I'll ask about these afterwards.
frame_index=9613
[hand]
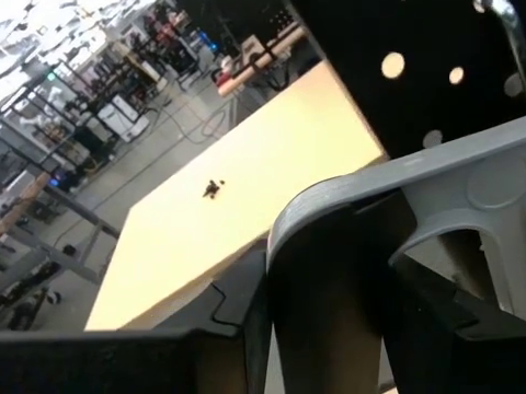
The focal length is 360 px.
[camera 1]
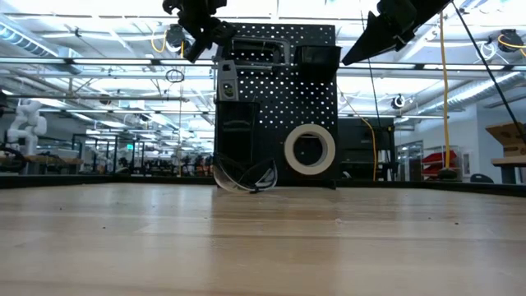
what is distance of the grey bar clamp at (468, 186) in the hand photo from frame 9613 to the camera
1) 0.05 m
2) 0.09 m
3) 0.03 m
2

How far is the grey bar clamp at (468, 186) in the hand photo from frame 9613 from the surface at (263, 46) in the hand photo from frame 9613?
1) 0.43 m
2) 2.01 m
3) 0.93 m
2

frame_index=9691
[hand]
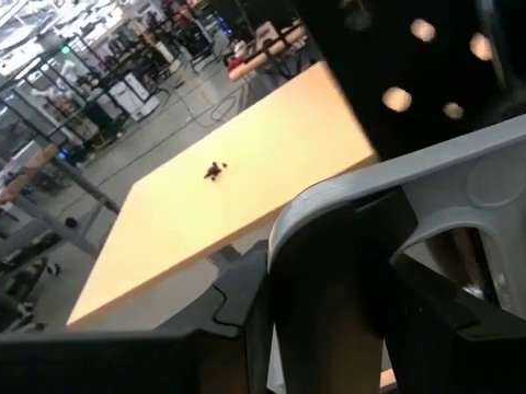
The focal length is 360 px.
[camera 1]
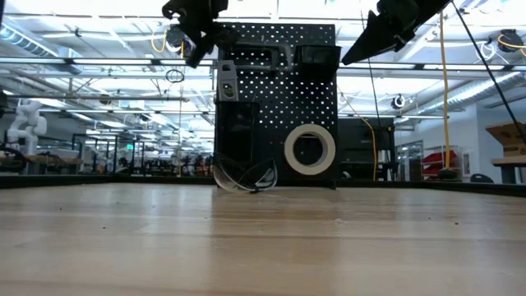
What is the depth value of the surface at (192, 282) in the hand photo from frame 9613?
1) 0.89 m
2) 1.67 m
1

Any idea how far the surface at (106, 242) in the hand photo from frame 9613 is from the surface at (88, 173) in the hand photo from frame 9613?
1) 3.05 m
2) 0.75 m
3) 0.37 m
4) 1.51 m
4

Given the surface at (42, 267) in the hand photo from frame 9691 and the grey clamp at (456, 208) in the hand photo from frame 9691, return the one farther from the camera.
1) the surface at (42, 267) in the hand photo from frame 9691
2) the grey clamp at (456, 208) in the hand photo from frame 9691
1

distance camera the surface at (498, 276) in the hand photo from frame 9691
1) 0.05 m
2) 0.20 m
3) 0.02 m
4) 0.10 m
4

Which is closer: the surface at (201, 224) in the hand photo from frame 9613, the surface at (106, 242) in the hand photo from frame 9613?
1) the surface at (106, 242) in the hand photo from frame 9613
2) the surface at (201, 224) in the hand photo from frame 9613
2

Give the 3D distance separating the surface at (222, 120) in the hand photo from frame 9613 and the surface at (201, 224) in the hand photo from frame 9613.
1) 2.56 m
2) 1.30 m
1

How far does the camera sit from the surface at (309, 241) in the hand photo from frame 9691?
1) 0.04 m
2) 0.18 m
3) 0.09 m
3

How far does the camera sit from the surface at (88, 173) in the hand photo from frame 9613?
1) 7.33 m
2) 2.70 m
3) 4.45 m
3

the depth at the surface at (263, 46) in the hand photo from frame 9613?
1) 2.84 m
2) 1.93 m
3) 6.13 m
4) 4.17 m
2

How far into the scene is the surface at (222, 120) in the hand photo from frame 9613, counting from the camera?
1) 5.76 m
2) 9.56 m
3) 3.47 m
3

